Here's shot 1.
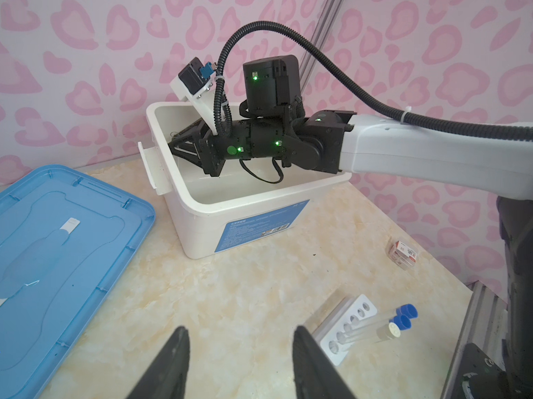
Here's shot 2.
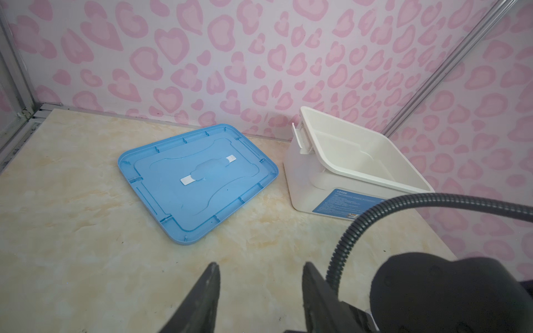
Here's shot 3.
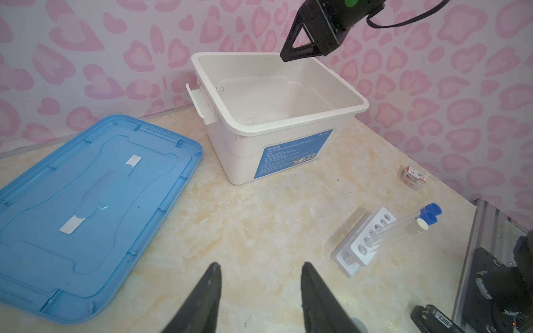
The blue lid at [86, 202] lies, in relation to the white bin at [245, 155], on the left side of it in the image.
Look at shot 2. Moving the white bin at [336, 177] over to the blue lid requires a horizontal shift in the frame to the left.
